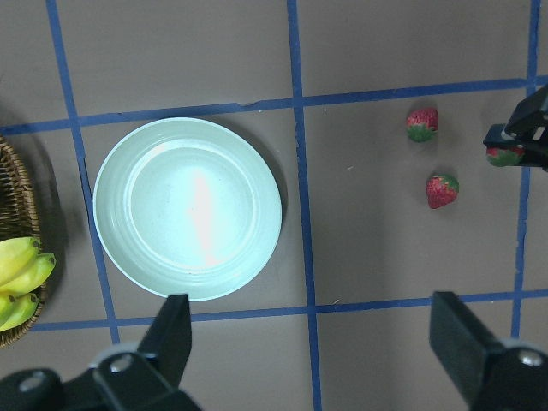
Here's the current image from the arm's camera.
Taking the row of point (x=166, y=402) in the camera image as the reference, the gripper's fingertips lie above it.
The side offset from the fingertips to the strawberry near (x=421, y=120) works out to 12.0 cm to the right.
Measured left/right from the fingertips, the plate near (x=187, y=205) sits 12.0 cm to the left.
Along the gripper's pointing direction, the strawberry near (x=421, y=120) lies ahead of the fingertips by 25.4 cm.
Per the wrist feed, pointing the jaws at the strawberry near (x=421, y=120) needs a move up.
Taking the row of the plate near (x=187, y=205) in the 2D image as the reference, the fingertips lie below it.
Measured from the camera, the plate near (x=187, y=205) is 43.6 cm away.
